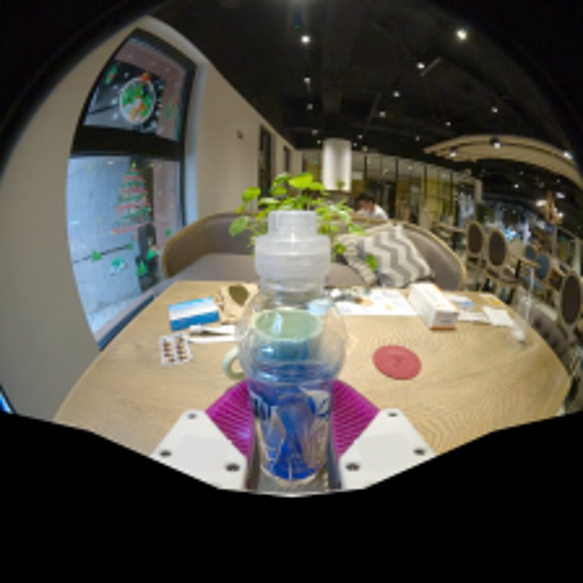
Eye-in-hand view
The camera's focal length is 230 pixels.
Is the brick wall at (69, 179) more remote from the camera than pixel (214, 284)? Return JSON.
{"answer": null}
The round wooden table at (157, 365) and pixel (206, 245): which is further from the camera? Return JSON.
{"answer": "pixel (206, 245)"}
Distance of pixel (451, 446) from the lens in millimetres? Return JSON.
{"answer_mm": 175}
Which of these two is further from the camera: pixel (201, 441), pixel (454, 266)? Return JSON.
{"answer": "pixel (454, 266)"}
